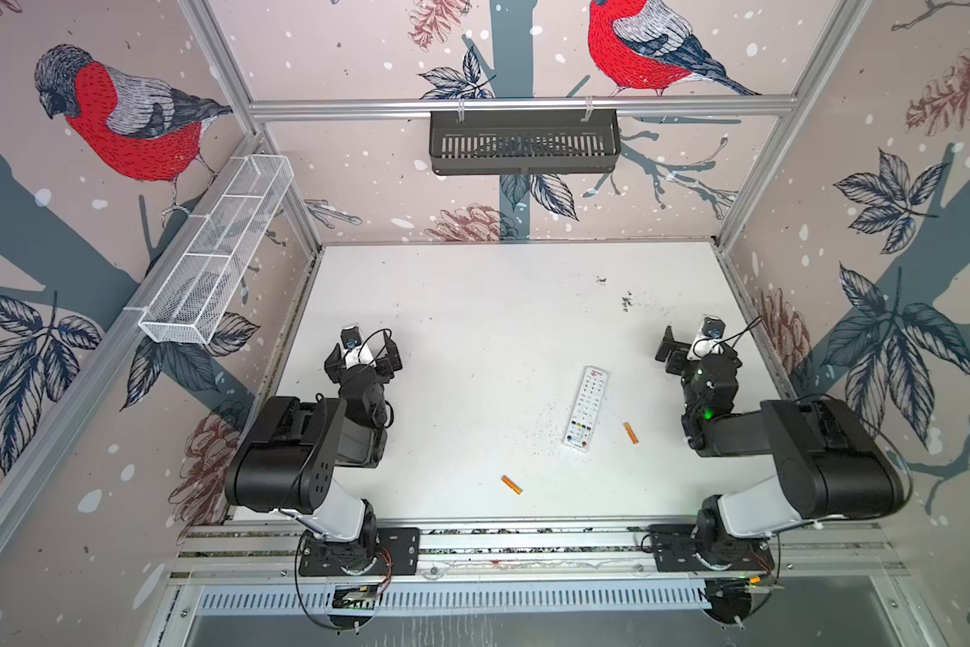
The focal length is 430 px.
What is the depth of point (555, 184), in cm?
116.6
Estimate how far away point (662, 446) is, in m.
0.88
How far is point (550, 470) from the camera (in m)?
0.84
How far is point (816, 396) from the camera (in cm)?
90.6
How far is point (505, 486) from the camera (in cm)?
82.6
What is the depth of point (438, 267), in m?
1.22
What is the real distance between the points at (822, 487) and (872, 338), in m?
0.47
